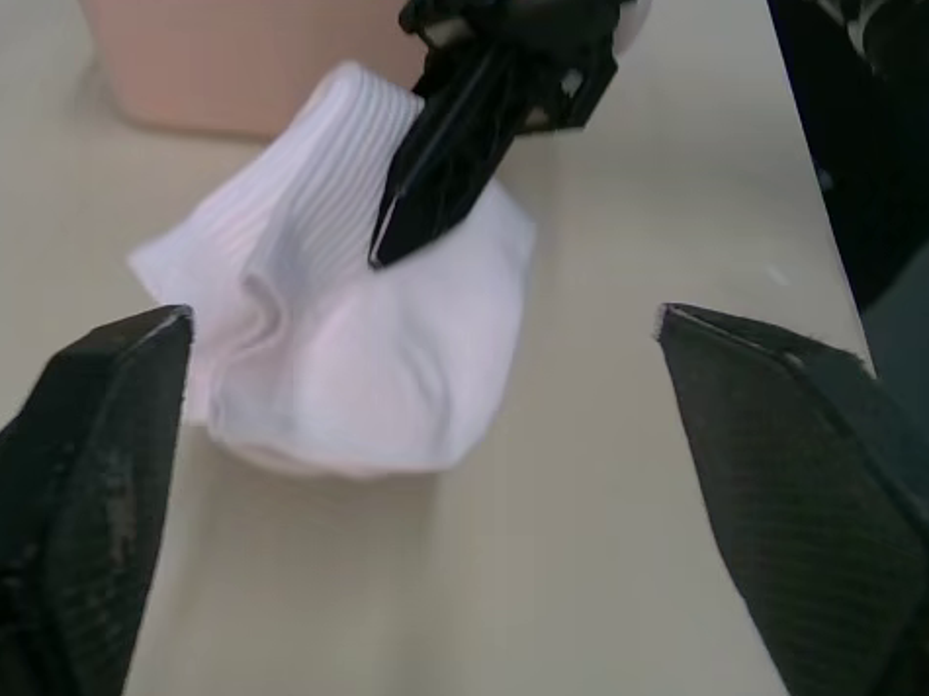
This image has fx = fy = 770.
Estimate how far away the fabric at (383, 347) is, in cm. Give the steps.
Actual size ≈ 9.4 cm
Opposite edges: (231, 180), (472, 445)
Size in pixels = √((472 - 231)² + (445 - 180)²) = 358 px
Depth = focal length · actual size / size in pixels = 770 · 9.4 / 358 = 20.2 cm
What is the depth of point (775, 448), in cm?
7.4
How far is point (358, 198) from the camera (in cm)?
20.2
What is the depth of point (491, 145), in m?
0.214
